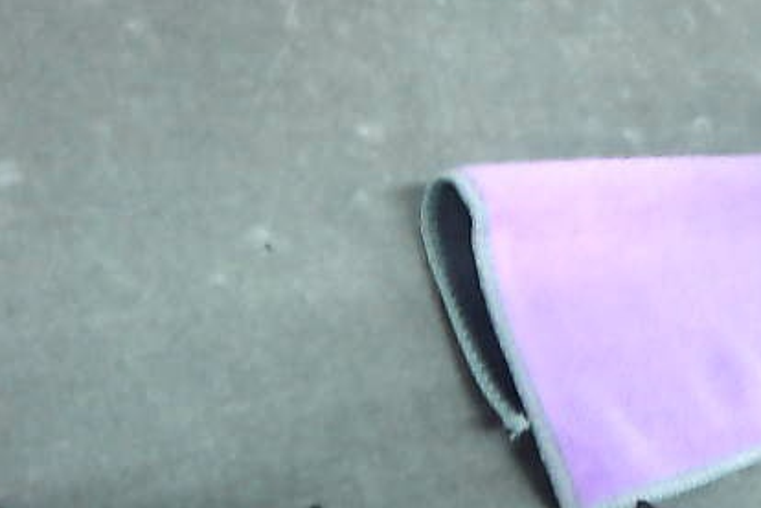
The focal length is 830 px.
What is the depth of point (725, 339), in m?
0.34
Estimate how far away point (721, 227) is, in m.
0.36
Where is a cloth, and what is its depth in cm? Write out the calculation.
Position in the image: (682, 319)
Opposite edges: (637, 159), (751, 462)
Size in pixels = √((751 - 637)² + (462 - 159)²) = 324 px
Physical size ≈ 13.2 cm
Distance from the camera = focal length · physical size / size in pixels = 830 · 13.2 / 324 = 33.8 cm
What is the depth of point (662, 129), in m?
0.40
